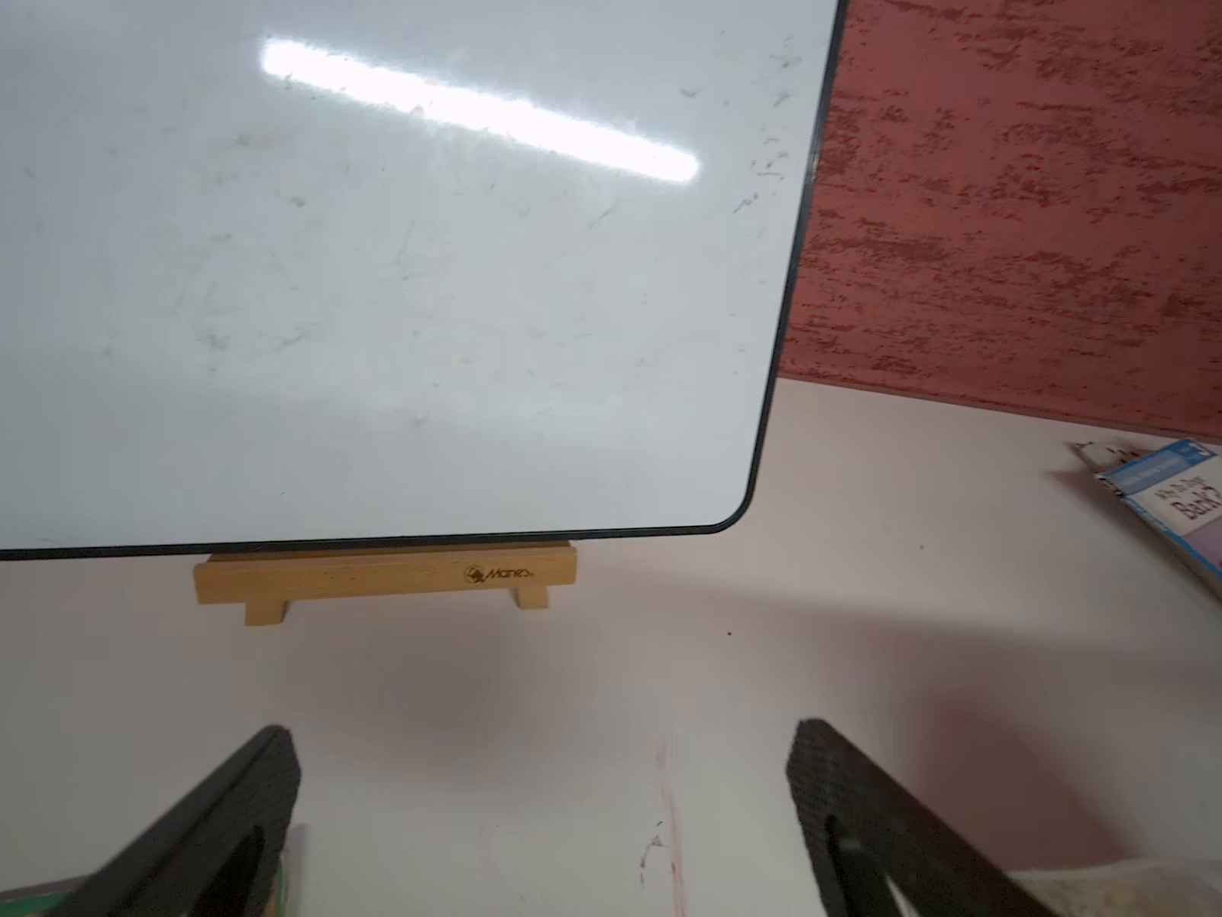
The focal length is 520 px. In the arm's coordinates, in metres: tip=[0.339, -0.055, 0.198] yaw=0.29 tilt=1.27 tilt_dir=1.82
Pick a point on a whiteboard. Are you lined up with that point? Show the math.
Whiteboard: at (324, 278)
Where the gripper would land, going straight down: (485, 902)
Error right in the image ≈ -0.098 m
Error up in the image ≈ 0.187 m
Image right, in the arm's axes = (cos(yaw), sin(yaw)) = (cos(0.29), sin(0.29)) = (0.958, 0.286)
Image up, in the arm's axes = (-sin(yaw), cos(yaw)) = (-0.286, 0.958)
Move = error right × image right + error up × image up = -0.098 × (0.958, 0.286) + 0.187 × (-0.286, 0.958) = (-0.147, 0.151) m
Target = tip + move = (0.339, -0.055) + (-0.147, 0.151) = (0.192, 0.096) m
Distance to move = √((-0.147)² + 0.151²) = 0.211 m
Lined up (within 0.02 m)? 0.211 ≥ 0.02, so no
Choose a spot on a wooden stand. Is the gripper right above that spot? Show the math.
Wooden stand: at (383, 574)
Where the gripper would land, going straight down: (485, 902)
Error right in the image ≈ -0.064 m
Error up in the image ≈ 0.116 m
Image right, in the arm's axes = (cos(yaw), sin(yaw)) = (cos(0.29), sin(0.29)) = (0.958, 0.286)
Image up, in the arm's axes = (-sin(yaw), cos(yaw)) = (-0.286, 0.958)
Move = error right × image right + error up × image up = -0.064 × (0.958, 0.286) + 0.116 × (-0.286, 0.958) = (-0.094, 0.093) m
Target = tip + move = (0.339, -0.055) + (-0.094, 0.093) = (0.245, 0.038) m
Distance to move = √((-0.094)² + 0.093²) = 0.132 m
Lined up (within 0.02 m)? 0.132 ≥ 0.02, so no
